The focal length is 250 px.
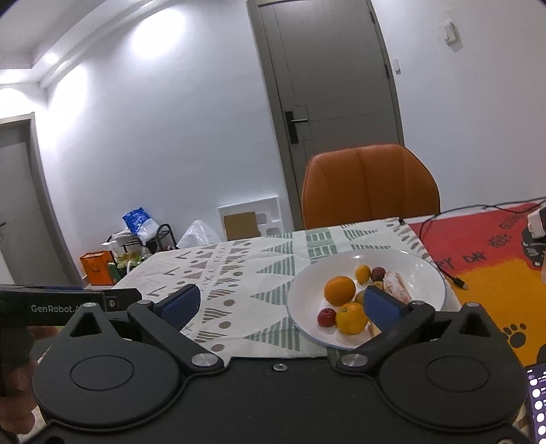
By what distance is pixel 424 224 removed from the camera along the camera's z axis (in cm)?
51.8

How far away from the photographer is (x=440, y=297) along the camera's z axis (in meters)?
0.24

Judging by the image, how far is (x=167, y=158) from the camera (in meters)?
1.80

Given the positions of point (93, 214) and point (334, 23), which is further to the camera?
point (93, 214)

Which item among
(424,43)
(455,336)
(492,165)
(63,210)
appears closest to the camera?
(455,336)

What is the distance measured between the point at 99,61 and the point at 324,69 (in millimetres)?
2031

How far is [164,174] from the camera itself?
72.88 inches

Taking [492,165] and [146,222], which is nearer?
[492,165]

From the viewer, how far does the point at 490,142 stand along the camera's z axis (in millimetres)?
679

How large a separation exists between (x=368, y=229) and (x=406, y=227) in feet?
0.29

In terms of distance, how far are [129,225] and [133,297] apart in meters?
1.94

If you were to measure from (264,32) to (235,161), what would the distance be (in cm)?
98.9

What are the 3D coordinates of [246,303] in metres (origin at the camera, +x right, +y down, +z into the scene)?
(-0.052, 0.120, 0.379)

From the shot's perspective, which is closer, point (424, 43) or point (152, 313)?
point (152, 313)

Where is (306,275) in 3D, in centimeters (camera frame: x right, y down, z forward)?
(3.9, 7.2, 36.7)

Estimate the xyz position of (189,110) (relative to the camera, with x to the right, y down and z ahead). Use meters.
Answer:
(-0.672, -0.850, 1.666)

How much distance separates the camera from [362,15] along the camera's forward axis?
130.3 centimetres

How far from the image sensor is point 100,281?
213.0 cm

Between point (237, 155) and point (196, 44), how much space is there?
3.131 ft

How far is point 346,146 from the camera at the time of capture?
65.37 inches

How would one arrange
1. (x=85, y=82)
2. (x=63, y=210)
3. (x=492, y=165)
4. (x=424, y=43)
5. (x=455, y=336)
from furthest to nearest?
(x=63, y=210) > (x=85, y=82) > (x=424, y=43) > (x=492, y=165) > (x=455, y=336)

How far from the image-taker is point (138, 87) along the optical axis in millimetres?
1612

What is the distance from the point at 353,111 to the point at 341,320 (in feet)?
5.36
